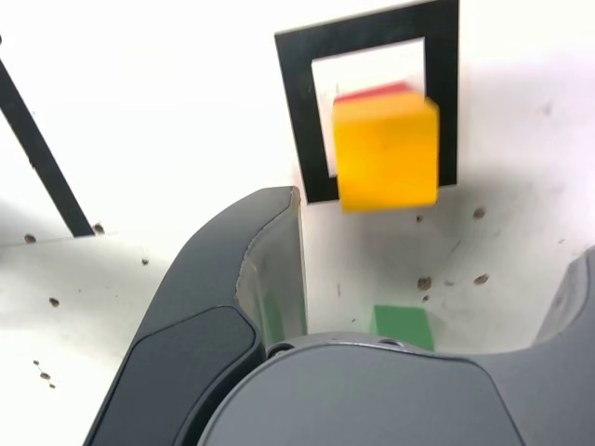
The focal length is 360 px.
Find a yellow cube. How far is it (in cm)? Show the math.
Pixel: (385, 125)
Edge pixels: (336, 151), (437, 142)
Size in the image = sqrt((437 - 336)**2 + (151 - 142)**2) = 101 px
Actual size ~ 3.9 cm
Depth = focal length * actual size / size in the image = 360 * 3.9 / 101 = 13.9 cm
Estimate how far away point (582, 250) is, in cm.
24.3
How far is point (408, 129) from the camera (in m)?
0.14
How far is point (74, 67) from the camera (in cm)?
22.0
